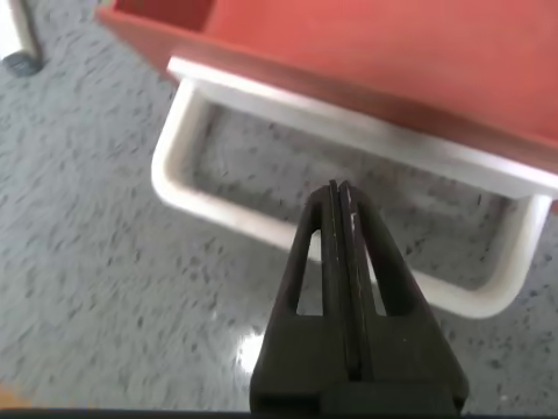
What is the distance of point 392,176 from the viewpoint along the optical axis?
0.17 metres

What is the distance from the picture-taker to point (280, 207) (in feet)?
0.58

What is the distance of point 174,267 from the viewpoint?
0.18 m

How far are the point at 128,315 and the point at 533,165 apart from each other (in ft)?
0.59

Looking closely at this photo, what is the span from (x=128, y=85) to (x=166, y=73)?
0.129ft

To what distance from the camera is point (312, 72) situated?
4.48 inches

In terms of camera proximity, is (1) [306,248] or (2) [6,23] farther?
(2) [6,23]

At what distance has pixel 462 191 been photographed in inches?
6.46

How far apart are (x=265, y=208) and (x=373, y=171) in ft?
0.17

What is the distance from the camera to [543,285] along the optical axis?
152 mm

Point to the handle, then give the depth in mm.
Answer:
[217, 204], 151 mm

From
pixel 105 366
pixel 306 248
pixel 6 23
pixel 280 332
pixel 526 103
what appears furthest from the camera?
pixel 6 23

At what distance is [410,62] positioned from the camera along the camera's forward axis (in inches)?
6.86

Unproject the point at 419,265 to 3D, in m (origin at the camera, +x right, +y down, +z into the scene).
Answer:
(0.062, 0.025, 0.163)

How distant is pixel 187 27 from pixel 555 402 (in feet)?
0.75

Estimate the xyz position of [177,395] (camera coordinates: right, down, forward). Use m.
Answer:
(-0.046, 0.085, 0.175)

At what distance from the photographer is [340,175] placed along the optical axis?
17.6 centimetres

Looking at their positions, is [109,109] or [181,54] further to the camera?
[109,109]
